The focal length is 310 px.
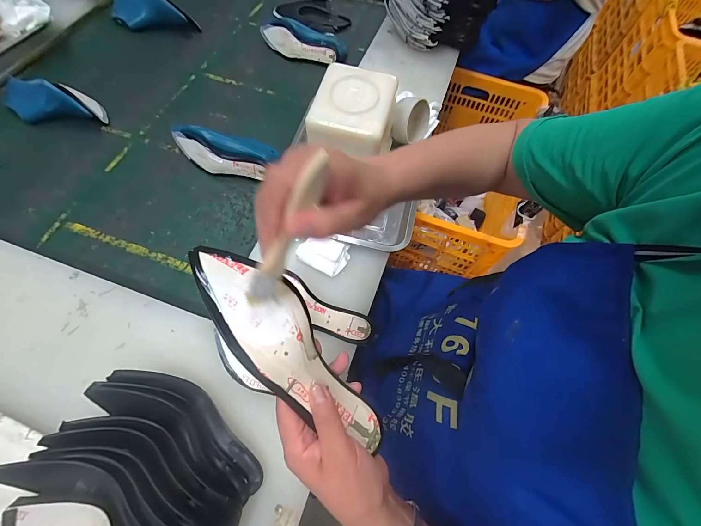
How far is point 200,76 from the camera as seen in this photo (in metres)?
0.88

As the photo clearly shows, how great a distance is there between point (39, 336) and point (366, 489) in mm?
581

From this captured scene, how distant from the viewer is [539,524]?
18.1 cm

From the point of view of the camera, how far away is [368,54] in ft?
2.77

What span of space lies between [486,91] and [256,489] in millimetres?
1226

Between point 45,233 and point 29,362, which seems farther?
point 45,233

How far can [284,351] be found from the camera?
24.9 centimetres

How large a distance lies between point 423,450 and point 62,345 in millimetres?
572

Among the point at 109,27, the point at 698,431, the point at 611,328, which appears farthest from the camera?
the point at 109,27

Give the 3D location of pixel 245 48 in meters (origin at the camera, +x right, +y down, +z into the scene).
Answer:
(-0.316, -0.642, 0.921)

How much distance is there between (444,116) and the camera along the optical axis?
44.80 inches

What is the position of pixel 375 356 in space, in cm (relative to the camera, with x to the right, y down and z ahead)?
(4.5, 16.6, 54.6)

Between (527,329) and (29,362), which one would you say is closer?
(527,329)

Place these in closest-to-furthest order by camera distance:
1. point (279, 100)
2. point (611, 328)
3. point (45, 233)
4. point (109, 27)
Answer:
point (611, 328) < point (45, 233) < point (279, 100) < point (109, 27)

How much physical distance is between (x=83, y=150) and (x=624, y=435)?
1.03m

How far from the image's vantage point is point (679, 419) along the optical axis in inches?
6.14

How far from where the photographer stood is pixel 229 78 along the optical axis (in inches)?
35.17

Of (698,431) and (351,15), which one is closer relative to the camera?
(698,431)

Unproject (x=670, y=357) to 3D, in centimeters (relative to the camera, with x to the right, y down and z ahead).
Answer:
(17.9, 5.3, 17.2)

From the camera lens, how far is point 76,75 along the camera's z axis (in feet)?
2.78

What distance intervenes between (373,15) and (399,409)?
121.5cm

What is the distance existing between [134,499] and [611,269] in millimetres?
526

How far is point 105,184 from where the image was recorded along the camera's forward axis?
69.8 cm
